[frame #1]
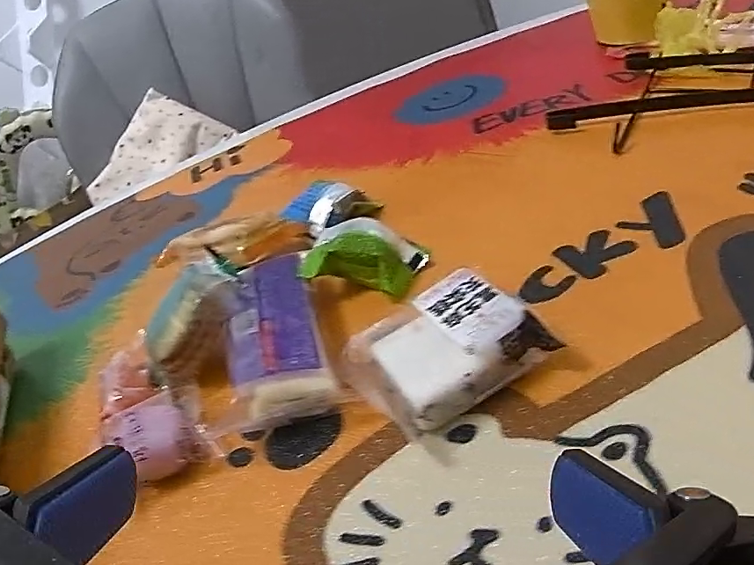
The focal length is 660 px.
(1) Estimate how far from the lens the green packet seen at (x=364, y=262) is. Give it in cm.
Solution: about 33 cm
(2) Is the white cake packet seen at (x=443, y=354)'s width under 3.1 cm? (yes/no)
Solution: no
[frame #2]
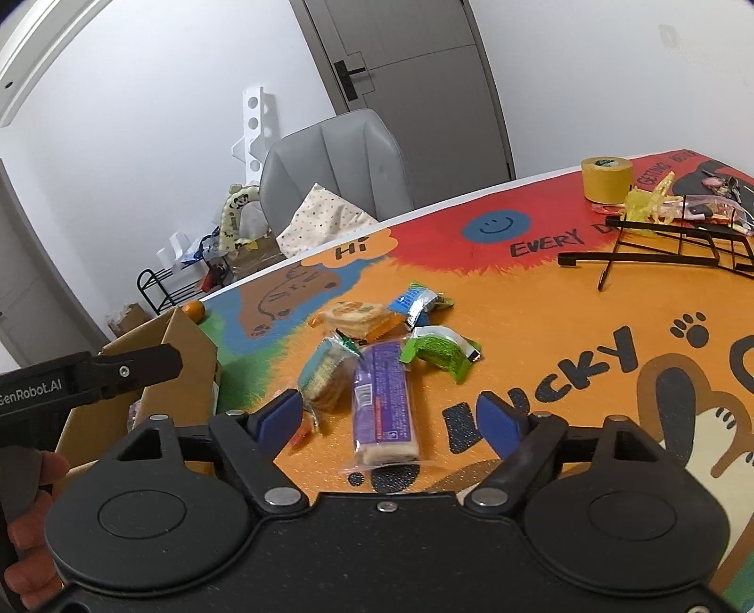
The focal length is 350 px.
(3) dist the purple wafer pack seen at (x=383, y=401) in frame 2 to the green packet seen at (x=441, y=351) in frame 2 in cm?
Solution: about 6 cm
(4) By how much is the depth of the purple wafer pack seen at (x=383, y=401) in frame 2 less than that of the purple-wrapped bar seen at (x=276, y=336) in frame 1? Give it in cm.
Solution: 4 cm
